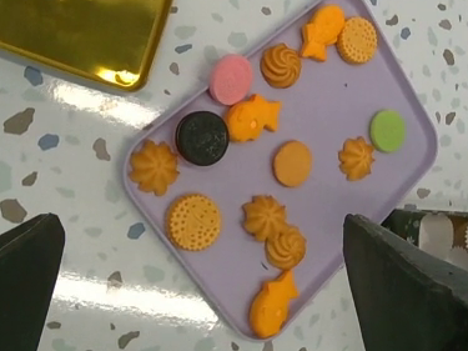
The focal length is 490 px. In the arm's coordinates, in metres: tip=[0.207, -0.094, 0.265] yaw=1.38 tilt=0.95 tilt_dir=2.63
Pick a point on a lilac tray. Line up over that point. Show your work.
Lilac tray: pixel (328, 106)
Going straight down, the gripper lands at: (78, 188)
Offset right in the image ≈ 0.237 m
Offset up in the image ≈ 0.078 m
Image right, in the arm's axes = (cos(yaw), sin(yaw)) = (cos(1.38), sin(1.38)) = (0.190, 0.982)
Image up, in the arm's axes = (-sin(yaw), cos(yaw)) = (-0.982, 0.190)
Move = offset right × image right + offset up × image up = 0.237 × (0.190, 0.982) + 0.078 × (-0.982, 0.190) = (-0.032, 0.248) m
Goal = tip + move = (0.207, -0.094) + (-0.032, 0.248) = (0.175, 0.154) m
Distance to move = √((-0.032)² + 0.248²) = 0.250 m
Lined up already (within 0.02 m)? 0.250 ≥ 0.02, so no
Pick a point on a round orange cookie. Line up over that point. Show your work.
Round orange cookie: pixel (292, 159)
Going straight down, the gripper lands at: (78, 188)
Offset right in the image ≈ 0.191 m
Offset up in the image ≈ 0.026 m
Image right, in the arm's axes = (cos(yaw), sin(yaw)) = (cos(1.38), sin(1.38)) = (0.190, 0.982)
Image up, in the arm's axes = (-sin(yaw), cos(yaw)) = (-0.982, 0.190)
Move = offset right × image right + offset up × image up = 0.191 × (0.190, 0.982) + 0.026 × (-0.982, 0.190) = (0.011, 0.193) m
Goal = tip + move = (0.207, -0.094) + (0.011, 0.193) = (0.218, 0.099) m
Distance to move = √(0.011² + 0.193²) = 0.193 m
Lined up already (within 0.02 m)? 0.193 ≥ 0.02, so no
